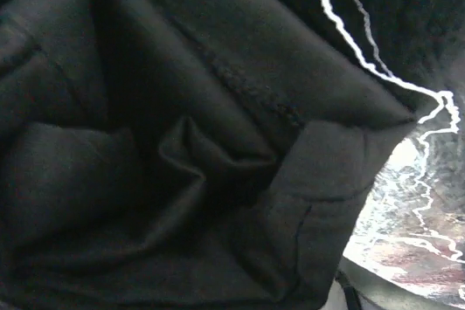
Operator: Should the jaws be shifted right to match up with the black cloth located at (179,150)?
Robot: No.
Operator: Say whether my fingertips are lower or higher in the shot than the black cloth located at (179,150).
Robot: Lower.
